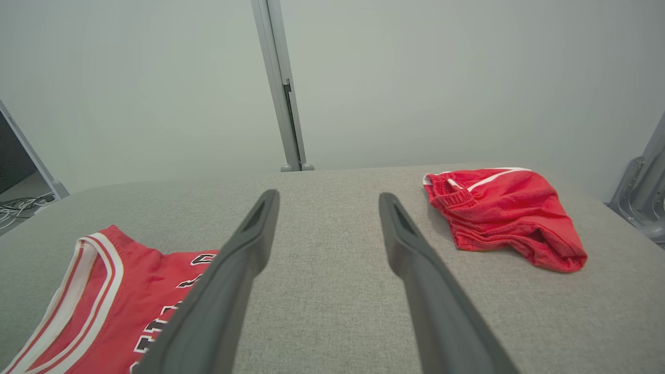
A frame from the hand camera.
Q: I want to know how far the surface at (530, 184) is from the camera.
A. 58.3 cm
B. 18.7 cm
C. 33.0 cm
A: C
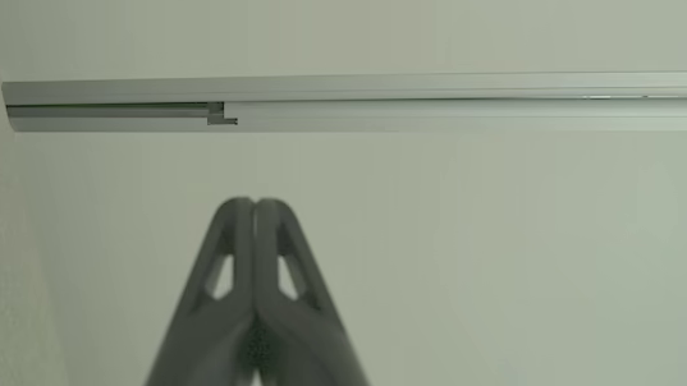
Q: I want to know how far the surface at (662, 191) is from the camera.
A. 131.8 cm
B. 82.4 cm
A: B
